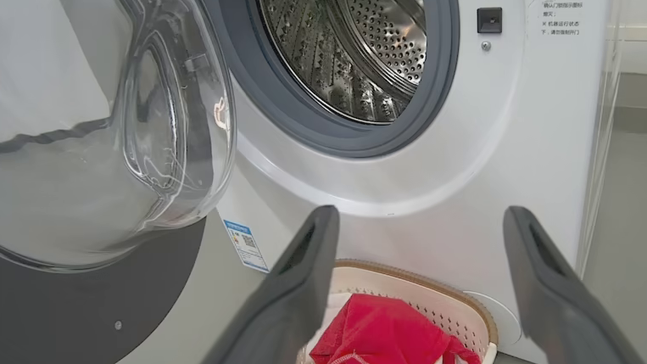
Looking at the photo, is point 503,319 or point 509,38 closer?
point 509,38

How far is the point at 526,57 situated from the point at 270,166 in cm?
39.3

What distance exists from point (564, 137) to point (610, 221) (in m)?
0.491

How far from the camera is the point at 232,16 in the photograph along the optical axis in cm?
52.5

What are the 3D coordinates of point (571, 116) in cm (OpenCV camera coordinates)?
(20.3, -5.3, 30.8)

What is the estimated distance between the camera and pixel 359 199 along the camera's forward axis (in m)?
0.551

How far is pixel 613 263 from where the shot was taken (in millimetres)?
609

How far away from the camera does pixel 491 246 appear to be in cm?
43.7

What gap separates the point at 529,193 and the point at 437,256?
159mm

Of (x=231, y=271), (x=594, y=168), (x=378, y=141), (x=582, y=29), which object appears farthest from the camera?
(x=231, y=271)

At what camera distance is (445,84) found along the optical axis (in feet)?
1.268

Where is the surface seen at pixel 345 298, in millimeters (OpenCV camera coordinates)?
(32, 160, 589)

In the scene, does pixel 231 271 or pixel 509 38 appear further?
pixel 231 271

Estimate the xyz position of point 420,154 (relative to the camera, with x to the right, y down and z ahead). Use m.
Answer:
(0.107, -0.031, 0.454)

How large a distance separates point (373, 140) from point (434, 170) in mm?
80

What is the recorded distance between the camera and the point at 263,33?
0.564 meters

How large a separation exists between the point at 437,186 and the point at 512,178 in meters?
0.100

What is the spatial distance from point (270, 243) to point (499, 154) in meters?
0.443

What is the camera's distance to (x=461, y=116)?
0.396 m

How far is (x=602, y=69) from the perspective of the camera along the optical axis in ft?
0.912

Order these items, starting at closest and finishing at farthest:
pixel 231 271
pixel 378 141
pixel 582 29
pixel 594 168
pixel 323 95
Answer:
pixel 582 29
pixel 594 168
pixel 378 141
pixel 323 95
pixel 231 271

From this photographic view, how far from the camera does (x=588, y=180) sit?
13.11 inches

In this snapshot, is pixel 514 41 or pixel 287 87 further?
pixel 287 87
